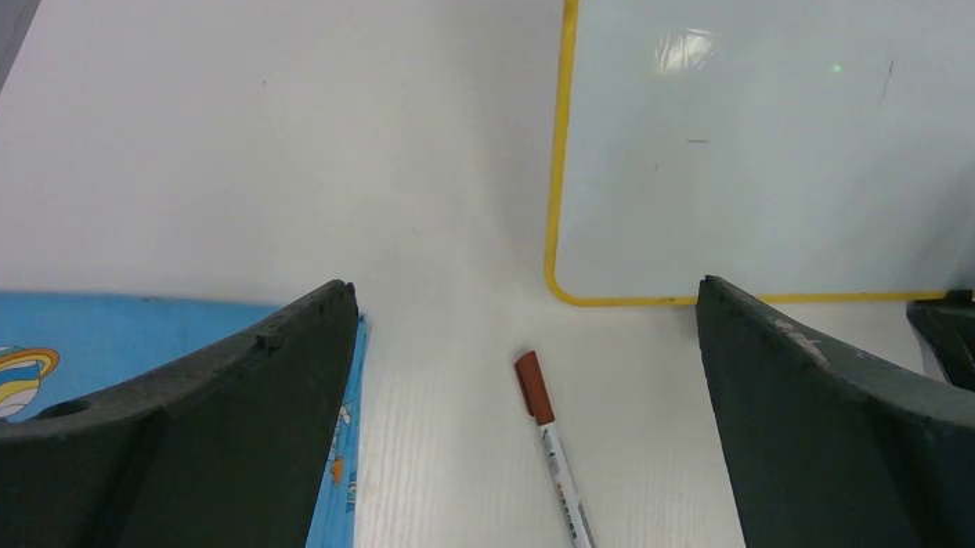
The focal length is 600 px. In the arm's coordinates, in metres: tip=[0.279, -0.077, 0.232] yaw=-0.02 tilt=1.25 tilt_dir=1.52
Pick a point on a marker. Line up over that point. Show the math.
Marker: pixel (552, 444)
Where the gripper would land: (498, 382)
Error right in the picture ≈ 0.032 m
Error up in the picture ≈ -0.034 m
Picture right, in the arm's axes = (cos(yaw), sin(yaw)) = (cos(-0.02), sin(-0.02)) = (1.000, -0.020)
Picture up, in the arm's axes = (-sin(yaw), cos(yaw)) = (0.020, 1.000)
Move = error right × picture right + error up × picture up = 0.032 × (1.000, -0.020) + (-0.034) × (0.020, 1.000) = (0.031, -0.035) m
Goal = tip + move = (0.279, -0.077) + (0.031, -0.035) = (0.310, -0.112) m
Length of the move = √(0.031² + (-0.035)²) = 0.047 m
Lined up to begin with (within 0.02 m)? 0.047 ≥ 0.02, so no
